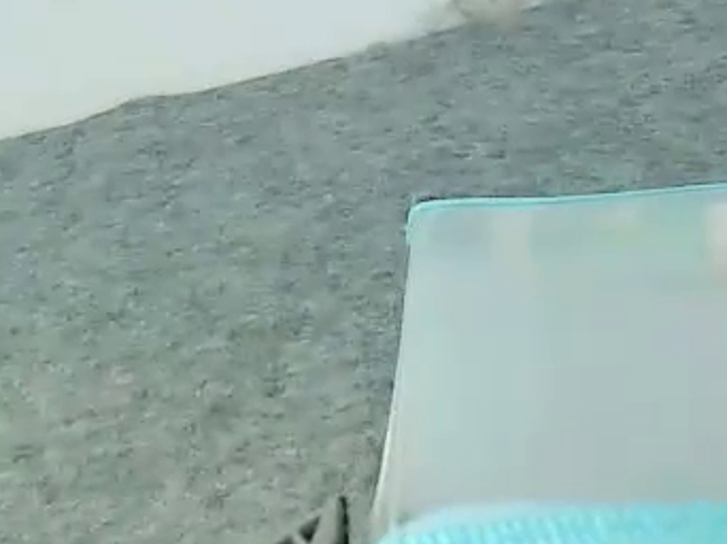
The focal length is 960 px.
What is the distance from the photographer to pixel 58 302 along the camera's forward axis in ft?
0.999

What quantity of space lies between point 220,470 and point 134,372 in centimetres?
4.9

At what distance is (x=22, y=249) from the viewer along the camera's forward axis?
1.083 ft

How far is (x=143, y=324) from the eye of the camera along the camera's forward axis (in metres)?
0.286

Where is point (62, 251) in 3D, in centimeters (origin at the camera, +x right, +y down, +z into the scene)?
(-9.7, -0.6, 32.4)

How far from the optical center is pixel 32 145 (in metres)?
0.378

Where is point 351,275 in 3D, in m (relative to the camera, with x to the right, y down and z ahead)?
(-0.003, 0.001, 0.277)

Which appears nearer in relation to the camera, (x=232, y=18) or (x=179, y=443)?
(x=179, y=443)

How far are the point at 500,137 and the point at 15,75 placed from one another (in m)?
0.188

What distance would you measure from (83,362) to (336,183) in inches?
3.71

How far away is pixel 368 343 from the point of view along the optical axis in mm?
256

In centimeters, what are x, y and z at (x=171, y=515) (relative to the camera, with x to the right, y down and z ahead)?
(-4.6, 5.8, 23.1)

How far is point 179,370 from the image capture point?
26.7 cm

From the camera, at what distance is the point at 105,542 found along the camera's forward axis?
0.757 feet

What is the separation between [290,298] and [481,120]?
91 millimetres

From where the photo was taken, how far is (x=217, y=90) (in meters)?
0.376

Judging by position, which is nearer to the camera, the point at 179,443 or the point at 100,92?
the point at 179,443

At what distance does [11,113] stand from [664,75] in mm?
242

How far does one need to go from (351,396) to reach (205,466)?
0.132 ft

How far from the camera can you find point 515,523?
0.322 ft

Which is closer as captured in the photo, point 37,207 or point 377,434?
point 377,434
